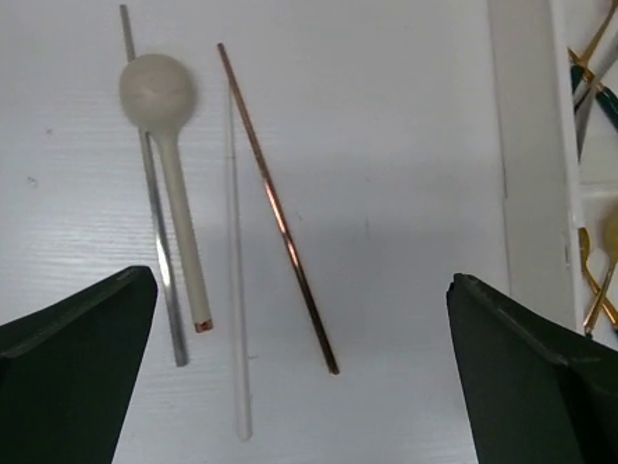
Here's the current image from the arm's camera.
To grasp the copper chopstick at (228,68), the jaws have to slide left.
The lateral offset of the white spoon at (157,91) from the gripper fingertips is 3.7 in to the left.
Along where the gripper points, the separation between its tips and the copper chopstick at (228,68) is 8.7 in.
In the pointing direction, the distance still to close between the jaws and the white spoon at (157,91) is 7.3 in.
